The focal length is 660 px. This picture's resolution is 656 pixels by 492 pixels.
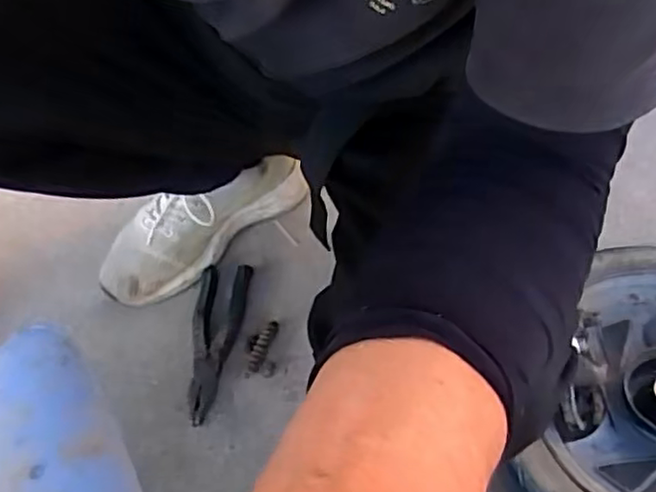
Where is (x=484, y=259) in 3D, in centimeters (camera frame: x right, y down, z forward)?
(5.5, 0.5, 22.5)

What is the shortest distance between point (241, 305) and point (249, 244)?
89 mm

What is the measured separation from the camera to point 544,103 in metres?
0.25

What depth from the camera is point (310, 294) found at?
0.74 metres

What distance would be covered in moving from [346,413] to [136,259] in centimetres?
60.1

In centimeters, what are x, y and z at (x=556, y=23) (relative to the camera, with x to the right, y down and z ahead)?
(8.4, -8.1, 23.6)

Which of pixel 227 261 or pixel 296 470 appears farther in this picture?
pixel 227 261

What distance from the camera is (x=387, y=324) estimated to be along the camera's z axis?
203 mm

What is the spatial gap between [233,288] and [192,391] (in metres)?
0.13

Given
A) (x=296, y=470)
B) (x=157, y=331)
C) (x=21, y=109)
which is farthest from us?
(x=157, y=331)

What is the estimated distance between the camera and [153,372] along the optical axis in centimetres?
70.6

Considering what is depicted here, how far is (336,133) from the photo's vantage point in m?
0.48

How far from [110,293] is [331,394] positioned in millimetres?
615

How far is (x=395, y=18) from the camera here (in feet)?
1.06

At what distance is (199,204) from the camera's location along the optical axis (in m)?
0.73

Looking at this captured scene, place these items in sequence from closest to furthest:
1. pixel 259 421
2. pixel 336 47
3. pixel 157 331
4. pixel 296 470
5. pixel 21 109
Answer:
pixel 296 470 → pixel 336 47 → pixel 21 109 → pixel 259 421 → pixel 157 331

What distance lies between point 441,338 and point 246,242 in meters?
0.62

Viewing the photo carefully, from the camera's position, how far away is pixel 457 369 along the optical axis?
0.19 metres

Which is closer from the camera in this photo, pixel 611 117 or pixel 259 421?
pixel 611 117

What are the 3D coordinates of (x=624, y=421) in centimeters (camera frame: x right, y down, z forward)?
(26.8, 15.9, 54.6)

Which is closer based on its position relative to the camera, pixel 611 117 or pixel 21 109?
pixel 611 117

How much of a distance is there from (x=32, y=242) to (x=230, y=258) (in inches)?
9.36

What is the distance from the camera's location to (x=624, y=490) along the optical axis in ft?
1.72
